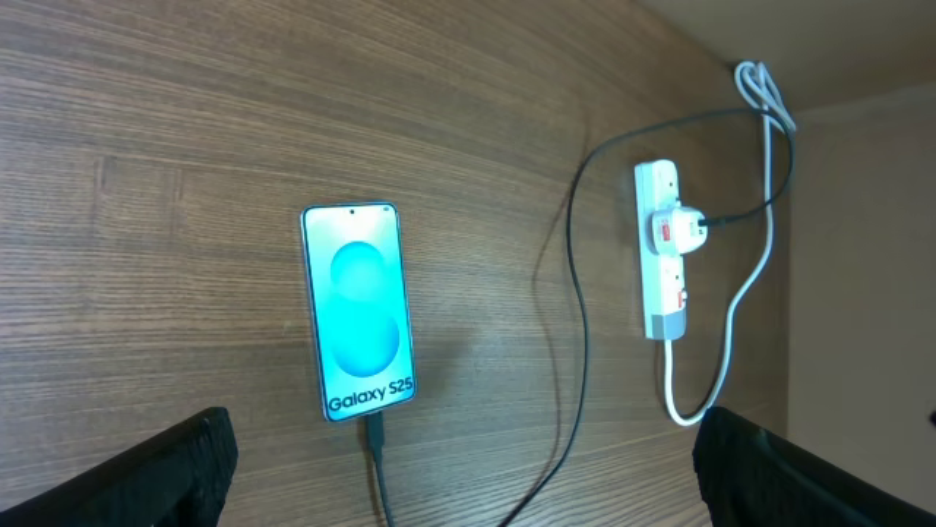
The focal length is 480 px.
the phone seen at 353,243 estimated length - 14.6 centimeters.
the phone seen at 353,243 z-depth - 32.9 centimeters.
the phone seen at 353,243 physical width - 6.8 centimeters.
